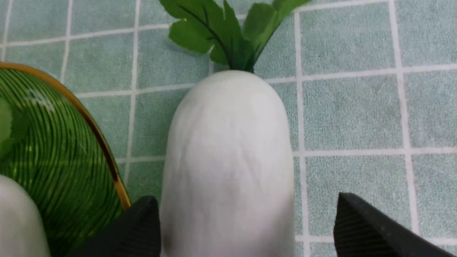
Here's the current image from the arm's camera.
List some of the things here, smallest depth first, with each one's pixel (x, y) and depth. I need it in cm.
1. white radish: [228, 190], 11.2 cm
2. white radish: [22, 234], 13.9 cm

